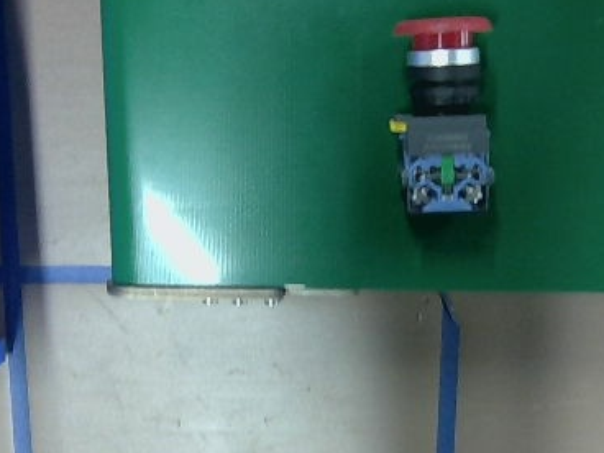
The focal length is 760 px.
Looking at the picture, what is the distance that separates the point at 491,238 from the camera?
335mm

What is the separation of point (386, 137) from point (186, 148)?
88 mm

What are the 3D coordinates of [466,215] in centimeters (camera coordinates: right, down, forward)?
(7.3, -0.5, 33.5)

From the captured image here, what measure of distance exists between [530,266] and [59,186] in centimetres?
24.8

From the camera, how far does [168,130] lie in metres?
0.34

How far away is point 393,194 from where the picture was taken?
13.21 inches

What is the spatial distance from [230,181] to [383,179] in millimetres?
67

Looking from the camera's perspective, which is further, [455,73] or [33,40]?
[33,40]

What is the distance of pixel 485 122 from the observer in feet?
1.03

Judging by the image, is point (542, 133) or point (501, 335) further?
point (501, 335)

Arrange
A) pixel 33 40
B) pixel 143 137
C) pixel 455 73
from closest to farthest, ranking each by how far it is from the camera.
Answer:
pixel 455 73, pixel 143 137, pixel 33 40

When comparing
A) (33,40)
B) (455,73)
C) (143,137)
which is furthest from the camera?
(33,40)

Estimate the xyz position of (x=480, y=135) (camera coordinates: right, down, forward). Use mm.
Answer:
(74, -38, 313)

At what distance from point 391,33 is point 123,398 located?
24.9cm

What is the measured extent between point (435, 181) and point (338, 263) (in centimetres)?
5.9

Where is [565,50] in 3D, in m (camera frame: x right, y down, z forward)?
(0.113, -0.076, 0.322)

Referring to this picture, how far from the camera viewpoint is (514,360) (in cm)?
41.4

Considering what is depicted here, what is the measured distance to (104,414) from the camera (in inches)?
17.03

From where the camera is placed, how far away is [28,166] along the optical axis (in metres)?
0.41

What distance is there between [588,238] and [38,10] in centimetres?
29.5

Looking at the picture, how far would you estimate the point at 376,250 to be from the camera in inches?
13.34

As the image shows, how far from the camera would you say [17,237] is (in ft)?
1.38
